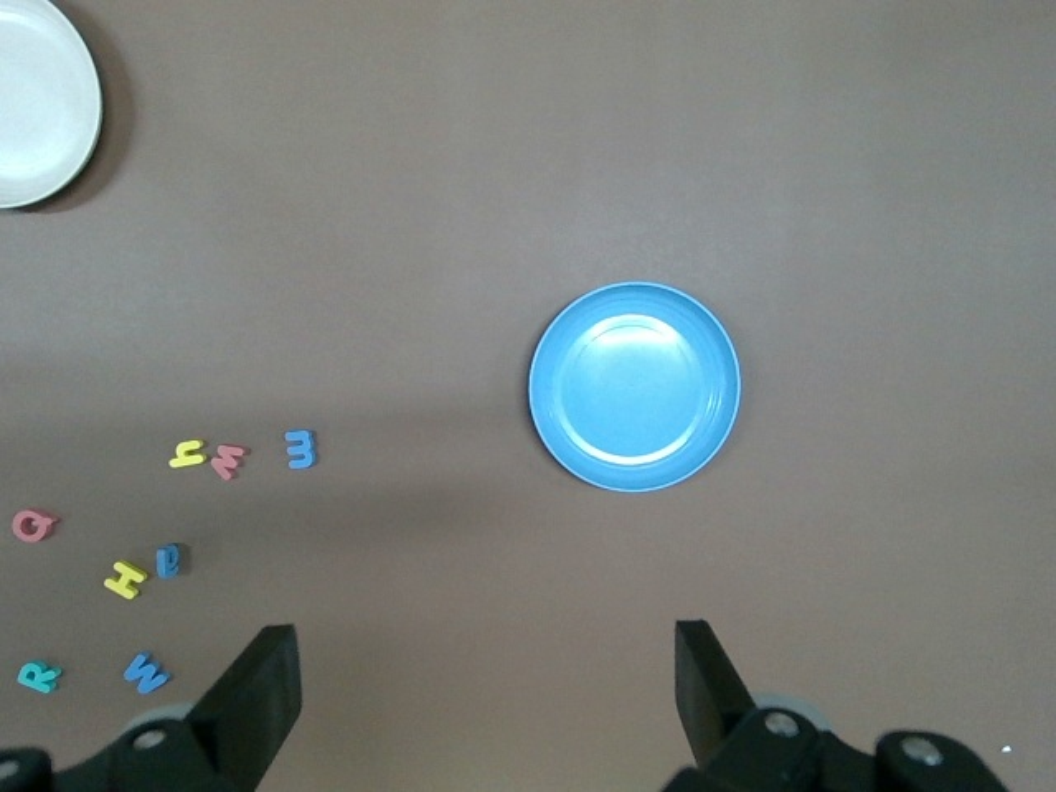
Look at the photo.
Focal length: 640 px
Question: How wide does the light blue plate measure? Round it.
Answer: 0.20 m.

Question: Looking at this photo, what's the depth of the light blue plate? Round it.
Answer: 0.61 m.

